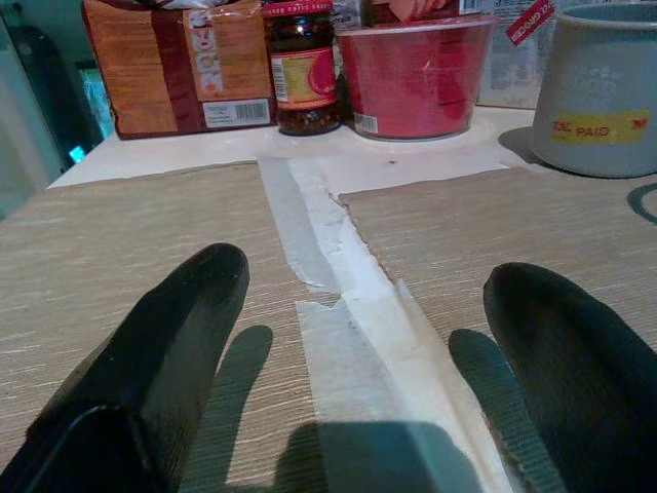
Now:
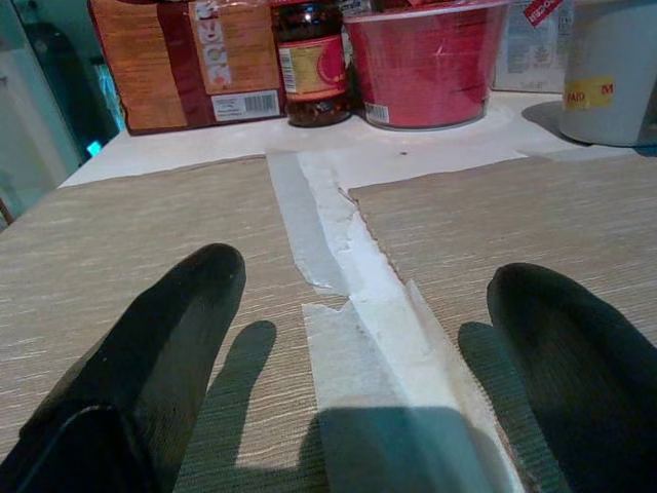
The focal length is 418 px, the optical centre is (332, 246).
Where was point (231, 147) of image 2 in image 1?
[222, 153]
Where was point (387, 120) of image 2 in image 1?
[376, 131]
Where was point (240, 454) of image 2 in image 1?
[238, 441]
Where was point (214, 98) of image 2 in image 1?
[205, 104]
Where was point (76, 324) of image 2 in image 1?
[70, 319]
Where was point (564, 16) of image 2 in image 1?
[543, 37]
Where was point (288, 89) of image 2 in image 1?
[280, 98]
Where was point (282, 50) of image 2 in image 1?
[274, 60]
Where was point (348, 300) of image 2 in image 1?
[340, 298]
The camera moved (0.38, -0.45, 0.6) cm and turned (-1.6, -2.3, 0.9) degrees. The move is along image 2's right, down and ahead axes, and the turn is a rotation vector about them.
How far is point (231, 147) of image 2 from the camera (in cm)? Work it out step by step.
In image 1: (222, 153)
Lens distortion: small
With the camera's turn undone = (222, 153) rotated by (1.6, 2.3, -0.9) degrees = (238, 143)
Shift in x = 238 - 231 = 7 px, too small to triangulate
Depth ≈ 35.2 cm
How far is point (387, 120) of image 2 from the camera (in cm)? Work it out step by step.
In image 1: (376, 131)
Lens distortion: small
With the camera's turn undone = (376, 131) rotated by (1.6, 2.3, -0.9) degrees = (392, 117)
Shift in x = 392 - 387 = 5 px, too small to triangulate
Depth ≈ 34.0 cm
